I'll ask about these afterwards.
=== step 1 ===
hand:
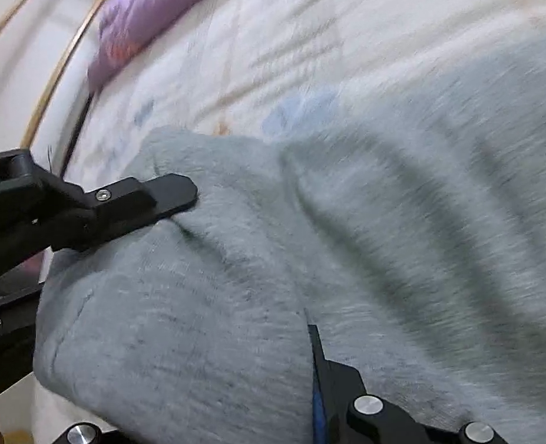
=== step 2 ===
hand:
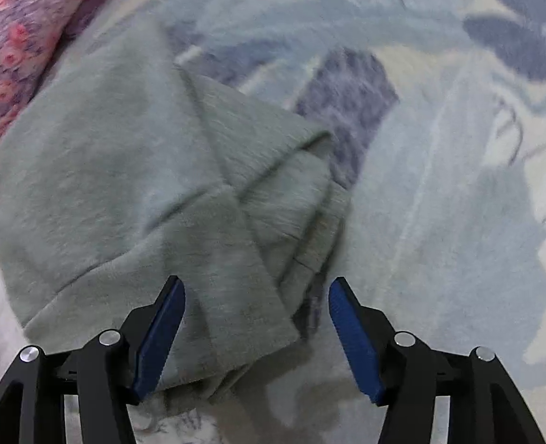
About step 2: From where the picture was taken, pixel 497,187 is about 16cm away.
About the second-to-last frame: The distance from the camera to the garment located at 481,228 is 13cm.
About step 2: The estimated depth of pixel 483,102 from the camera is 16cm.
